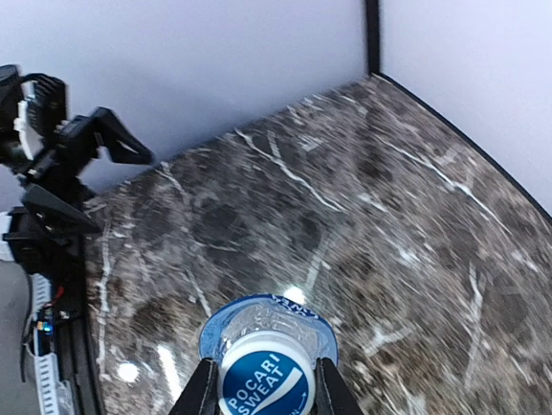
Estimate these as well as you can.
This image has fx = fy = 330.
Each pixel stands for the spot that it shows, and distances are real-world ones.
Tell me the distance between the spot at pixel 191,210 and the spot at pixel 275,276. -> Approx. 19.0 centimetres.
how far the spot at pixel 429,177 from the spot at pixel 336,313 -> Approx. 26.6 centimetres.
Need to know if the spot at pixel 275,276 is further from the camera than the spot at pixel 191,210. Reply YES or NO. -> NO.
